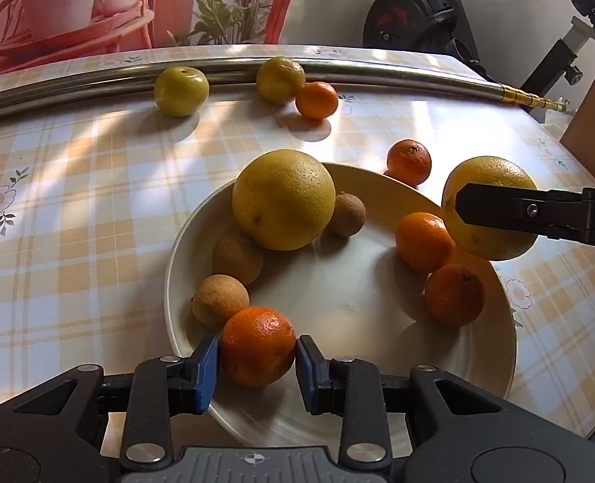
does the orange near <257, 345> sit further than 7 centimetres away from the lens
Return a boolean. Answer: True
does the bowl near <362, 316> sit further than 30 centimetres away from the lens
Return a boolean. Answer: False
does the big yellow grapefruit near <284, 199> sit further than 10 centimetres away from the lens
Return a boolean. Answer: True
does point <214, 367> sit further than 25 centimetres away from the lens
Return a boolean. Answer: False
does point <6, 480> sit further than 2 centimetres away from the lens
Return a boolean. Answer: True
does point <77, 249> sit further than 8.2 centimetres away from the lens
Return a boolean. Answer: True
